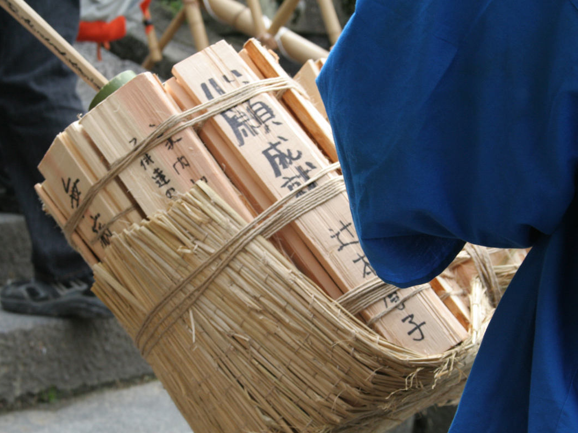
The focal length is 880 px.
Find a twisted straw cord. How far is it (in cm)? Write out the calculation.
Pixel: (168, 132)
Edges: (63, 225), (291, 79)
Size in pixels = sqrt((291 - 63)^2 + (225 - 79)^2) = 271 px
Real size ≈ 30.2 cm
Depth = focal length * real size / size in pixels = 880 * 30.2 / 271 = 98.1 cm
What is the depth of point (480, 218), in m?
0.664
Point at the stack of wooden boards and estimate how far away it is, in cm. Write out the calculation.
Pixel: (241, 178)
Edges: (89, 112), (468, 313)
Size in pixels = sqrt((468 - 89)^2 + (313 - 112)^2) = 429 px
Real size ≈ 47.8 cm
Depth = focal length * real size / size in pixels = 880 * 47.8 / 429 = 98.1 cm
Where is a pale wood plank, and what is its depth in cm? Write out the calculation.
Pixel: (268, 176)
Edges: (194, 55), (436, 350)
Size in pixels = sqrt((436 - 194)^2 + (350 - 55)^2) = 382 px
Real size ≈ 42.0 cm
Depth = focal length * real size / size in pixels = 880 * 42.0 / 382 = 96.8 cm
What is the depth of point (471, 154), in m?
0.662
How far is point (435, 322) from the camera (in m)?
0.925
